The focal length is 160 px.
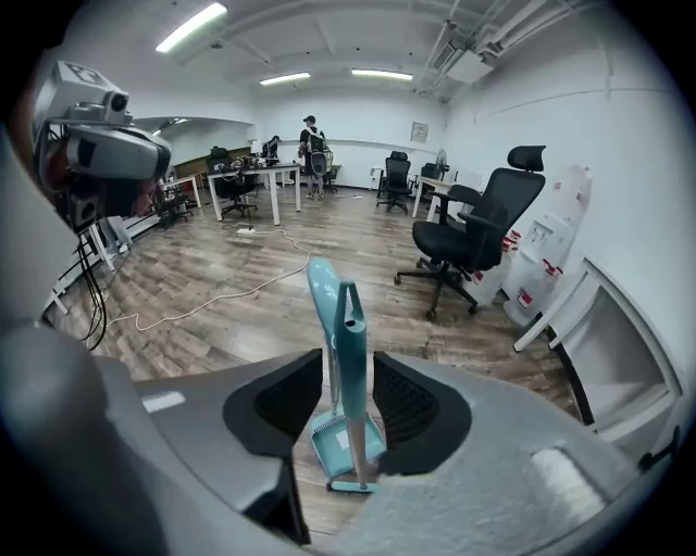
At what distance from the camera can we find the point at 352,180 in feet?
15.325

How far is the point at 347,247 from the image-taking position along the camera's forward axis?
1.750 m

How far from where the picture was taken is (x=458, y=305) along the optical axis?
111.1 centimetres

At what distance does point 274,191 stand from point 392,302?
74.74 inches

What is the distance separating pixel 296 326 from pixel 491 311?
1.478 m

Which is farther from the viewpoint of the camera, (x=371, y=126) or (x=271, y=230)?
(x=371, y=126)

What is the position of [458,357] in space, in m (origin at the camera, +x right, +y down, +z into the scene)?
(0.640, 0.488, 0.775)

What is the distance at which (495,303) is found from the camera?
1134mm

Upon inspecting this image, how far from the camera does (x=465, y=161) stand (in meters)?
2.418

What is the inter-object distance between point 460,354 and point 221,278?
183.0 cm

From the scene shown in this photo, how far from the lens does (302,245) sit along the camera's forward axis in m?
1.709

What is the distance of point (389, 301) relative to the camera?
1.129 metres

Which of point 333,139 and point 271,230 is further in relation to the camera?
point 333,139

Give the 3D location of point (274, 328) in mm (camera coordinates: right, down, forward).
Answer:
(-426, 326, 891)

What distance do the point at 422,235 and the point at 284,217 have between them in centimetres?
214.5

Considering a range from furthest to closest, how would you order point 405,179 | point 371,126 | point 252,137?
1. point 252,137
2. point 371,126
3. point 405,179

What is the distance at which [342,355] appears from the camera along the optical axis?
0.319ft
